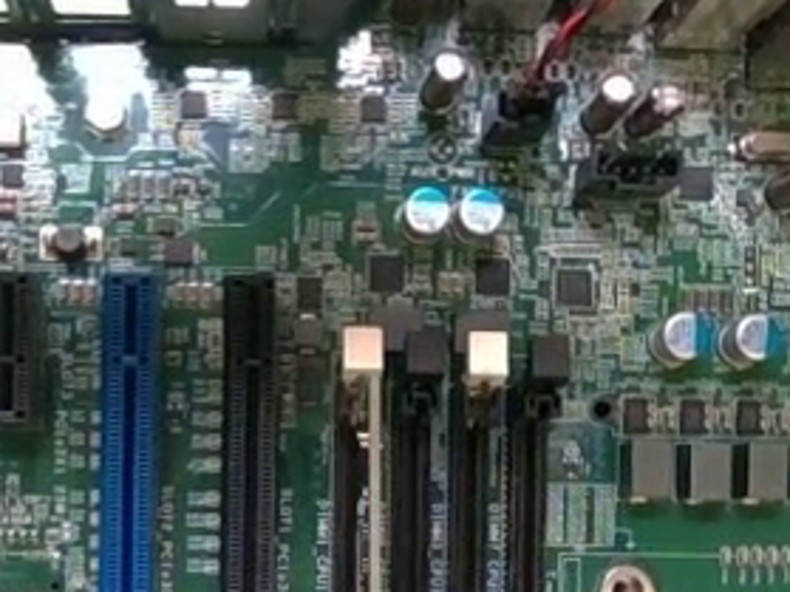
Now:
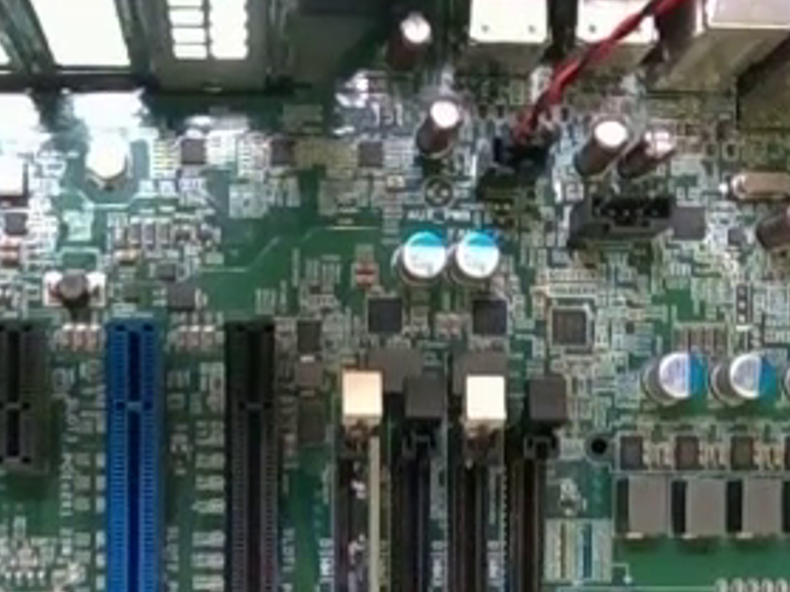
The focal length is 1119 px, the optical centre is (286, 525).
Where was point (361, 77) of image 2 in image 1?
[364, 31]
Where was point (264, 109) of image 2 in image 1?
[266, 61]
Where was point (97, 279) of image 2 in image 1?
[94, 232]
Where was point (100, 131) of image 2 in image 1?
[99, 83]
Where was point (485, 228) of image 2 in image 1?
[489, 185]
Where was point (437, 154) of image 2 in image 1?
[441, 109]
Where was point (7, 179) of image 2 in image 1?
[3, 131]
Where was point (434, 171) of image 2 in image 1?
[438, 127]
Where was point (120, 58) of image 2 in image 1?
[120, 7]
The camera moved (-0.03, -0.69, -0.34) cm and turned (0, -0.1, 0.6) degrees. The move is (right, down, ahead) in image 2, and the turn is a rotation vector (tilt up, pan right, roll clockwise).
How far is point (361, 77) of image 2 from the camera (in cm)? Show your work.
Same point in image 1: (364, 31)
Lens distortion: small
Without the rotation = (364, 31) rotated by (0, 0.1, -0.6) degrees = (361, 30)
Shift in y = 30 - 77 = -47 px
Pixels from centre = 30 - 525 = -495 px
Depth = (focal length · move down - pixels from centre · move ahead) / shift = (1119 · (-0.69) - (-495) · (-0.34)) / (-47) = (-772.11 - 168.3) / (-47) = -940.41 / (-47) = 20.0 cm
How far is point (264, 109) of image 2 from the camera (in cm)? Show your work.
Same point in image 1: (266, 61)
Lens distortion: small
Without the rotation = (266, 61) rotated by (0, 0.1, -0.6) degrees = (263, 61)
Shift in y = 61 - 109 = -48 px
Pixels from centre = 61 - 525 = -464 px
Depth = (focal length · move down - pixels from centre · move ahead) / shift = (1119 · (-0.69) - (-464) · (-0.34)) / (-48) = (-772.11 - 157.76) / (-48) = -929.87 / (-48) = 19.4 cm
